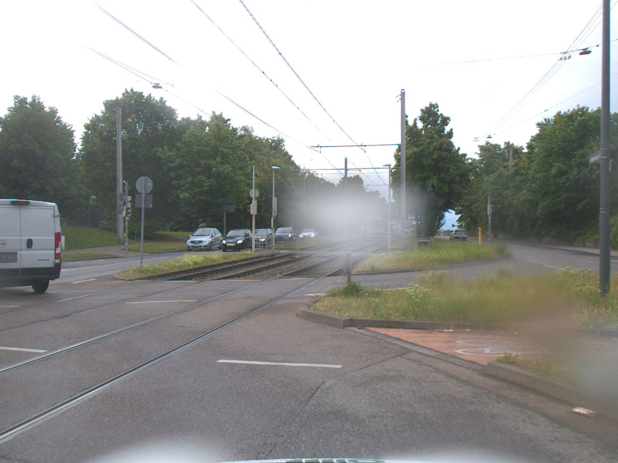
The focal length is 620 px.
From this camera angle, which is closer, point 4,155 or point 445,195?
point 4,155

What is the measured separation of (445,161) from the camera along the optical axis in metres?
53.8

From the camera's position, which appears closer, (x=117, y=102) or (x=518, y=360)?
(x=518, y=360)

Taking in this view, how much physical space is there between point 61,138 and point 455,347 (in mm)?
44935

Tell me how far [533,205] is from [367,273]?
4419 cm

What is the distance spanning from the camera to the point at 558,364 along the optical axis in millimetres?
6275

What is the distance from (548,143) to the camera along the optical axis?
61.7 metres

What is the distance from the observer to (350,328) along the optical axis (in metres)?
9.50

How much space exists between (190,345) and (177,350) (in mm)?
551

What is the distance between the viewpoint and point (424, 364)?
7.11m

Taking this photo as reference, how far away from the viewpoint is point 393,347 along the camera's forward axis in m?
8.10

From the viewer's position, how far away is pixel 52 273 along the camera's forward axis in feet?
48.7

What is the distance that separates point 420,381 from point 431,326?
296 centimetres

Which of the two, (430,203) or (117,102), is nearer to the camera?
(430,203)

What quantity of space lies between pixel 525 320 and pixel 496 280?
3.78 m

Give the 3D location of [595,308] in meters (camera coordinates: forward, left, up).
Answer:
(9.64, -4.40, -1.13)

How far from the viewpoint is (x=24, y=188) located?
42402 mm

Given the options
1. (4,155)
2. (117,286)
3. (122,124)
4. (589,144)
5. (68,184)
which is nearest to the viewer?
(117,286)

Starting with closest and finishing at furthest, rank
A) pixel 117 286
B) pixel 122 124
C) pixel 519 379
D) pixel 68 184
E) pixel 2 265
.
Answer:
pixel 519 379 → pixel 2 265 → pixel 117 286 → pixel 68 184 → pixel 122 124

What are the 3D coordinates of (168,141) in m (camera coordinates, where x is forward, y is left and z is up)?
(56.32, 12.72, 7.83)

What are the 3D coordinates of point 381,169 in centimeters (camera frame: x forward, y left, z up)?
(4512, -523, 423)

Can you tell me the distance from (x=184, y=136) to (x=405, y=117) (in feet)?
64.6

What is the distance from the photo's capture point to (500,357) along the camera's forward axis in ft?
23.7
